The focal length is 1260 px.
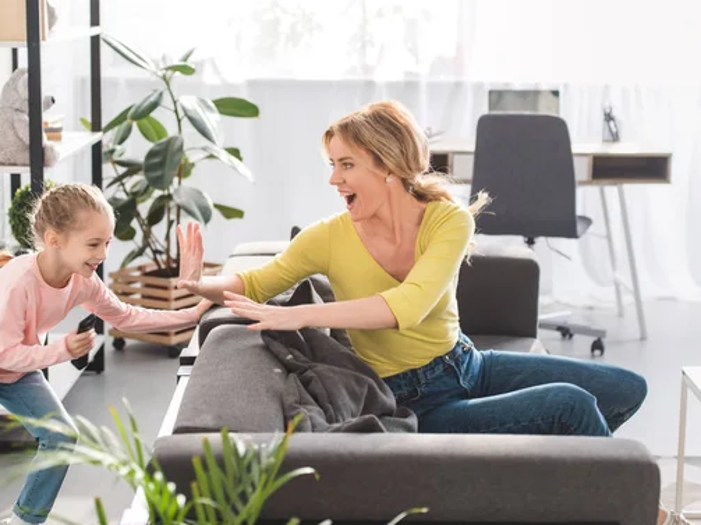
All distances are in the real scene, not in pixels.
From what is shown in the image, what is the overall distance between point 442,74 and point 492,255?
2.26m

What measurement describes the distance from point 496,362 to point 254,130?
10.1 feet

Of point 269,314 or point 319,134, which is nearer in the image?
point 269,314

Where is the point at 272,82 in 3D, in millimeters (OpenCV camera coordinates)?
(-338, -778, 5466)

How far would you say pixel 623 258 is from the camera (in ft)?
18.7

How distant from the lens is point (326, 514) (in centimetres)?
186

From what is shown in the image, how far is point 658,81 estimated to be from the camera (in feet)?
18.3

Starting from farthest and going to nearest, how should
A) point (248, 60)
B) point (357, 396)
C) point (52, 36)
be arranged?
point (248, 60), point (52, 36), point (357, 396)

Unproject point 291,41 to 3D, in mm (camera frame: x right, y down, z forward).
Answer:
(-251, -951, 5417)

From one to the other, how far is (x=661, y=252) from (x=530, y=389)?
354 cm

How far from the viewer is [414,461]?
184 centimetres

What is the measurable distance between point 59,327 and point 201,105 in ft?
3.26

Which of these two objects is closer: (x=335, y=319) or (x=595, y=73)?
(x=335, y=319)

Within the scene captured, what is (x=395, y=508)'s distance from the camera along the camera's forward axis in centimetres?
186

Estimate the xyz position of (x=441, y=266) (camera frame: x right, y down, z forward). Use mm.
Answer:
(176, 8, 2461)

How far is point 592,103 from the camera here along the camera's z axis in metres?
5.55

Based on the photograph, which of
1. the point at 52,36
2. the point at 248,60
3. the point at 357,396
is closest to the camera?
the point at 357,396

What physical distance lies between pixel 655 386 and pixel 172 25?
8.22 ft

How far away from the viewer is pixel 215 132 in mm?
4378

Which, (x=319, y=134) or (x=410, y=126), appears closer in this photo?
(x=410, y=126)

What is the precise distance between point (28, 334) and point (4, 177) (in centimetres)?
157

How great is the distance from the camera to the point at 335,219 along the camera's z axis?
2.66 meters

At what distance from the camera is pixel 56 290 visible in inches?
104
